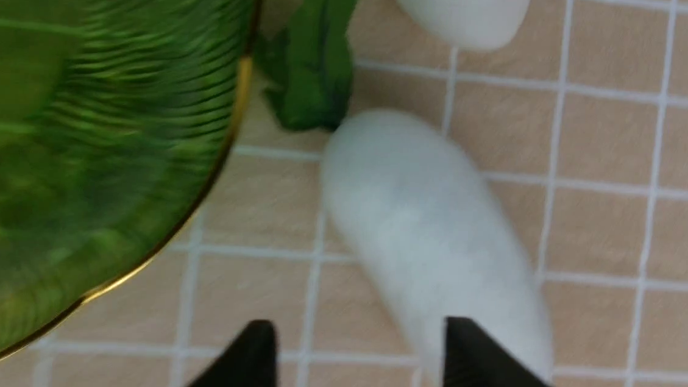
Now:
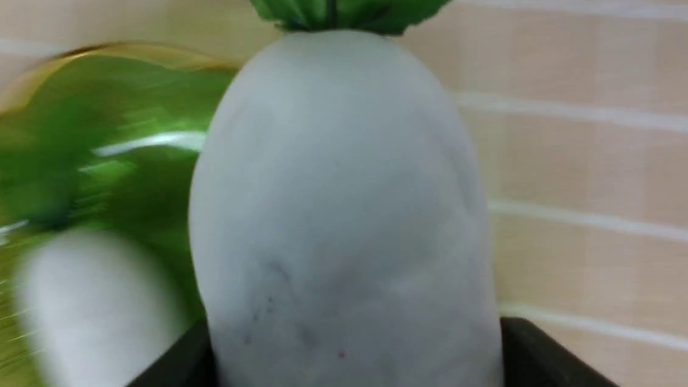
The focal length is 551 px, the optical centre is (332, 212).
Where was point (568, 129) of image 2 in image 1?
out of view
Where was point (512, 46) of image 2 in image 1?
out of view
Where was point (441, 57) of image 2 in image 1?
out of view
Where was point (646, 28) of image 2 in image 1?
out of view
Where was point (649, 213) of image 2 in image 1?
out of view
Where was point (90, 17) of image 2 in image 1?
out of view
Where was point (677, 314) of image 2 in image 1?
out of view
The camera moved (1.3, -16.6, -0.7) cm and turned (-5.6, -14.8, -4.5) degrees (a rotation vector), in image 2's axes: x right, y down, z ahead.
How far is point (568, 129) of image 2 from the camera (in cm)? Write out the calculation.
Match in image 1: out of view, so can't triangulate
Depth by eye ~ 21.8 cm
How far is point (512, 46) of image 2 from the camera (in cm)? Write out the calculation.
Match in image 1: out of view, so can't triangulate
Depth by eye ~ 21.8 cm
